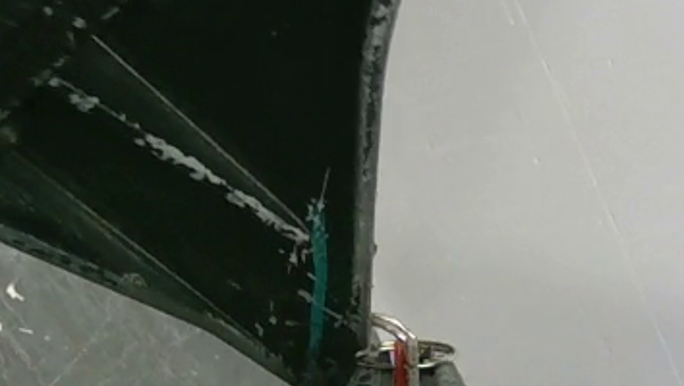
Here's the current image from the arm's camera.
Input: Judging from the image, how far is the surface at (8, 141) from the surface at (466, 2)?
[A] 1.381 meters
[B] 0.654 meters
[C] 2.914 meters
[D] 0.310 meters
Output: B
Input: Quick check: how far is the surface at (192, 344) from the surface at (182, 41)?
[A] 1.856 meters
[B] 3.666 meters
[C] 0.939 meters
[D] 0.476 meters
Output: D
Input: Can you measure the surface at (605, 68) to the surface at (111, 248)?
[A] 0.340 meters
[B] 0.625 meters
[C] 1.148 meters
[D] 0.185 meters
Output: B
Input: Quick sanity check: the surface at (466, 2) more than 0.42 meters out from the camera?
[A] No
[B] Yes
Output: B
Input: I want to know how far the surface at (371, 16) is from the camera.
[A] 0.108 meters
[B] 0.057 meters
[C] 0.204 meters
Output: A
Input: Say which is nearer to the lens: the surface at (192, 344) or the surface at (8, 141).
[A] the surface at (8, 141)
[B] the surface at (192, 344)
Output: A
